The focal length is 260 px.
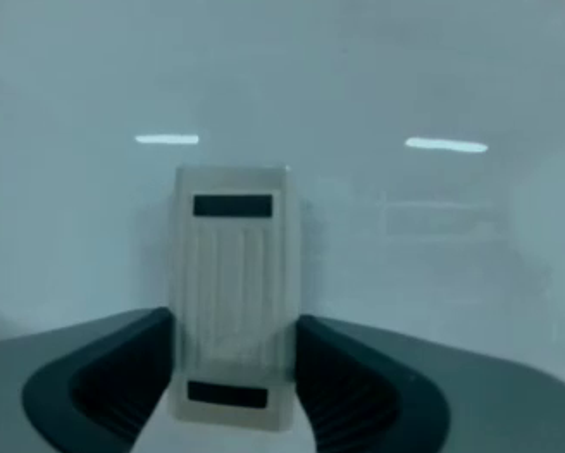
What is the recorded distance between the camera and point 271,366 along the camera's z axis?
9.8cm

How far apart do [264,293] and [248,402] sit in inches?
1.87

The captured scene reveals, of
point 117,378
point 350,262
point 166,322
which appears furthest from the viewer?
point 350,262

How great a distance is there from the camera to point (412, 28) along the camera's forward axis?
171 millimetres

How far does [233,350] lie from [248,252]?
0.039 meters

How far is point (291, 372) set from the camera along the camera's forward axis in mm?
99

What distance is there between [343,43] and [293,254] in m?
0.162

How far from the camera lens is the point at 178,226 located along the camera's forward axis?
0.302ft

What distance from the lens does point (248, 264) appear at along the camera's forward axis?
0.094m

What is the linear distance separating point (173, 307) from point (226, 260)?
0.029m

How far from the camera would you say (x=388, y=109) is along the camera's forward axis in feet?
0.525

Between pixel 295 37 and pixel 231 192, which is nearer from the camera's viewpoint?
pixel 231 192

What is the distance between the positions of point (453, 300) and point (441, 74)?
158 millimetres

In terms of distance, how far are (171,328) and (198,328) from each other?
0.43 inches

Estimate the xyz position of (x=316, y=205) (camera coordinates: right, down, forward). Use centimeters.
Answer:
(2.0, -1.2, 15.2)

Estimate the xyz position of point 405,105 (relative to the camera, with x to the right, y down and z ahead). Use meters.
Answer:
(0.087, -0.078, 0.161)

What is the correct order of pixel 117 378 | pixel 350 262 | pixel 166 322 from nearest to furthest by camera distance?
1. pixel 117 378
2. pixel 166 322
3. pixel 350 262

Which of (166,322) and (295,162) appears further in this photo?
(295,162)

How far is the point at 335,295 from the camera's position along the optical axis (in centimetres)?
14.8

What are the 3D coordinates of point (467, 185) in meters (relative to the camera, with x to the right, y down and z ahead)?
(0.124, -0.023, 0.159)

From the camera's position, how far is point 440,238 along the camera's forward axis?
15.4 cm

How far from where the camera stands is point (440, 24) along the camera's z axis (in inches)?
6.85

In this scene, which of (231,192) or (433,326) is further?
(433,326)
